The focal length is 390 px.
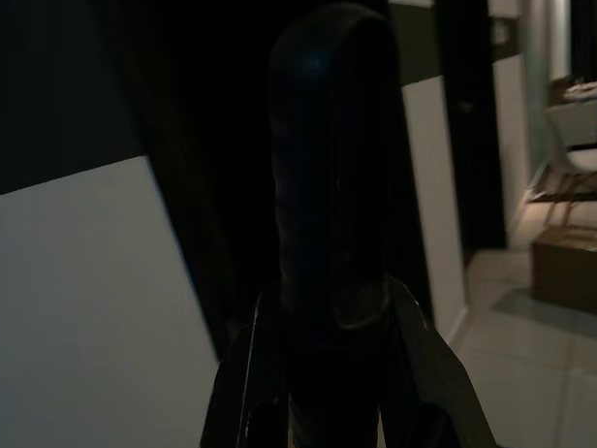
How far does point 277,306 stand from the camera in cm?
7.9

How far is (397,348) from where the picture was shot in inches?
2.82

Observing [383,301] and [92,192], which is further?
[92,192]

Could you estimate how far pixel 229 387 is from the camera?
6.6cm

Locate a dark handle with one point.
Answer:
(329, 164)

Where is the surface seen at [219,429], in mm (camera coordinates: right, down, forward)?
(-12, 32, 62)

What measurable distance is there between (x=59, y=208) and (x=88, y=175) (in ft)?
0.15

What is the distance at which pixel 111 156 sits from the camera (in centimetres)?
44.6

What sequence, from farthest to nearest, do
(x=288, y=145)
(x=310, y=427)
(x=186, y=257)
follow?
1. (x=186, y=257)
2. (x=310, y=427)
3. (x=288, y=145)

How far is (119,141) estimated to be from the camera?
452 millimetres

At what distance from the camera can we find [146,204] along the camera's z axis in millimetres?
455

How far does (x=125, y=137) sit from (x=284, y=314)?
0.45 meters

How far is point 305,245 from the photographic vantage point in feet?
0.21

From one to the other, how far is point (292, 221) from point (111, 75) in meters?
0.46

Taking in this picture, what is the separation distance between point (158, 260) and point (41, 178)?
15.1 cm

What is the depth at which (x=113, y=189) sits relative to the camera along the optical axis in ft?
1.39

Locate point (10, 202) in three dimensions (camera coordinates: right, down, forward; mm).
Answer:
(-253, -19, 340)

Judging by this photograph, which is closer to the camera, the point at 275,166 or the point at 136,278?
the point at 275,166
